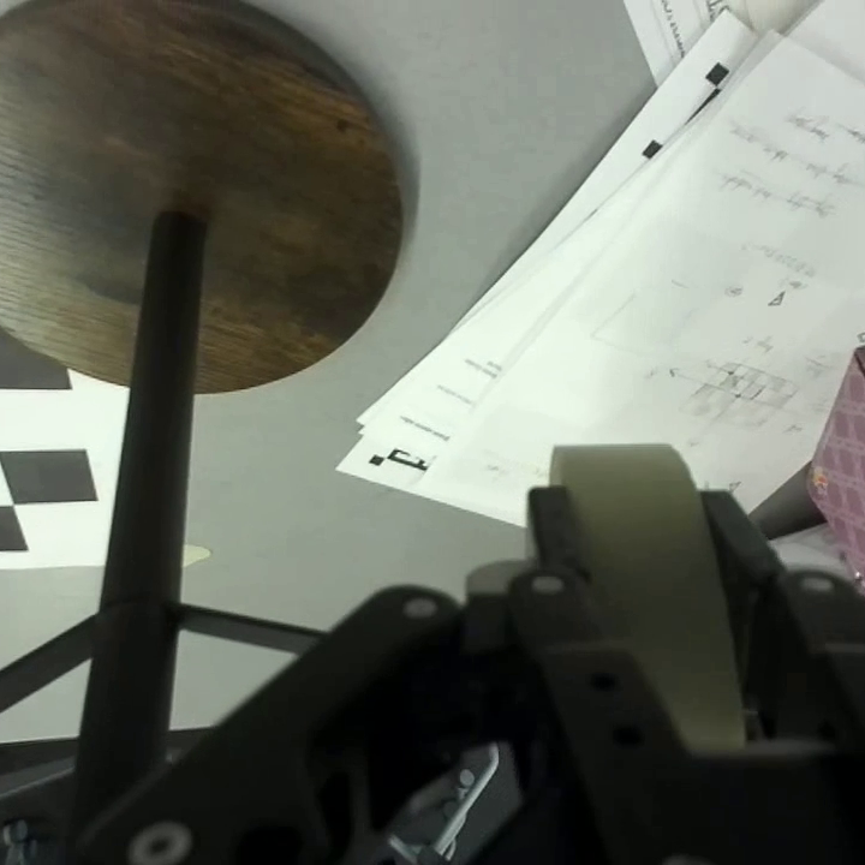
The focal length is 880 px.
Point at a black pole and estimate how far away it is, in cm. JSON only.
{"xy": [126, 713], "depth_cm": 18.8}
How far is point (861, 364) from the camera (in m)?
0.444
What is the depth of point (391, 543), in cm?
51.6
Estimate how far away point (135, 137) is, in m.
0.297
